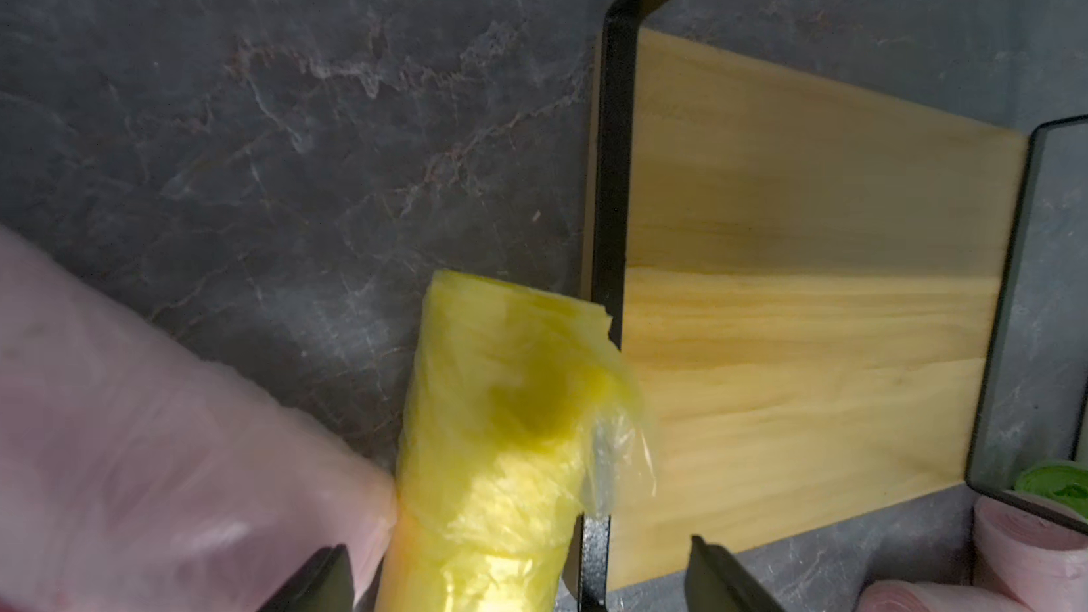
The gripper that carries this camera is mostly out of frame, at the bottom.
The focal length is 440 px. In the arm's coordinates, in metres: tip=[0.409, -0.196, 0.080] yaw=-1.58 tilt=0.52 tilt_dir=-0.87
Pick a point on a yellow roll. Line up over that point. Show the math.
Yellow roll: at (490, 490)
Spot straight below the gripper: (483, 529)
Offset right in the image ≈ 0.002 m
Offset up in the image ≈ 0.010 m
Image right, in the arm's axes = (cos(yaw), sin(yaw)) = (cos(-1.58), sin(-1.58)) = (-0.009, -1.000)
Image up, in the arm's axes = (-sin(yaw), cos(yaw)) = (1.000, -0.009)
Move = offset right × image right + offset up × image up = 0.002 × (-0.009, -1.000) + 0.010 × (1.000, -0.009) = (0.010, -0.002) m
Goal = tip + move = (0.409, -0.196) + (0.010, -0.002) = (0.419, -0.198) m
Distance to move = √(0.010² + (-0.002)²) = 0.010 m
Lined up before the move (within 0.02 m)? 0.010 < 0.02, so yes
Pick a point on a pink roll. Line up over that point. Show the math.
Pink roll: at (80, 423)
Spot straight below the gripper: (483, 529)
Offset right in the image ≈ -0.077 m
Offset up in the image ≈ 0.035 m
Image right, in the arm's axes = (cos(yaw), sin(yaw)) = (cos(-1.58), sin(-1.58)) = (-0.009, -1.000)
Image up, in the arm's axes = (-sin(yaw), cos(yaw)) = (1.000, -0.009)
Move = offset right × image right + offset up × image up = -0.077 × (-0.009, -1.000) + 0.035 × (1.000, -0.009) = (0.036, 0.077) m
Goal = tip + move = (0.409, -0.196) + (0.036, 0.077) = (0.445, -0.119) m
Distance to move = √(0.036² + 0.077²) = 0.085 m
Lined up before the move (within 0.02 m)? 0.085 ≥ 0.02, so no
